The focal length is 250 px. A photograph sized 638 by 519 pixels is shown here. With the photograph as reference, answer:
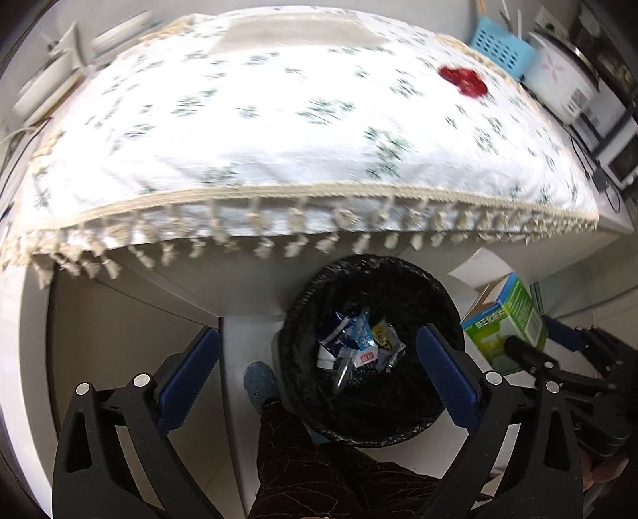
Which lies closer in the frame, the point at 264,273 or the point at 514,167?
the point at 514,167

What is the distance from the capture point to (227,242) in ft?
0.659

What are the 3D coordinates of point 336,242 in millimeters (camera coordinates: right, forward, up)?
(19, 232, 19)

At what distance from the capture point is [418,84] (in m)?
0.200

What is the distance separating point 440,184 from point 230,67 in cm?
23.5

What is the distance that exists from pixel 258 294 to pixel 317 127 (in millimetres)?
445

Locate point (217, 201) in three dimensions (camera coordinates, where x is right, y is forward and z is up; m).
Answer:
(-0.065, 0.149, 0.040)

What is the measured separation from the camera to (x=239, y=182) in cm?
14.1

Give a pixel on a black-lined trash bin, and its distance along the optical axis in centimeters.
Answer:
(438, 295), 35.1 centimeters

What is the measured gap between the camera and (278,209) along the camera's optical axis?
0.550 feet

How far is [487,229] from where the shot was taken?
22.8 cm

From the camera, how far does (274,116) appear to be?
153 millimetres

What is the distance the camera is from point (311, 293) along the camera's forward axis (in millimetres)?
332

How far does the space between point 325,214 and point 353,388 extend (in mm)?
431

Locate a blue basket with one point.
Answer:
[500, 48]

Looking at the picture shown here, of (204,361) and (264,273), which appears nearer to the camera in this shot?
(204,361)

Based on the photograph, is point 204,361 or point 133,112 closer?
point 204,361

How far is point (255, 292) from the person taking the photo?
522mm

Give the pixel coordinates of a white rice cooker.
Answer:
(558,80)

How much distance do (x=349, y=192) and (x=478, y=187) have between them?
0.370ft
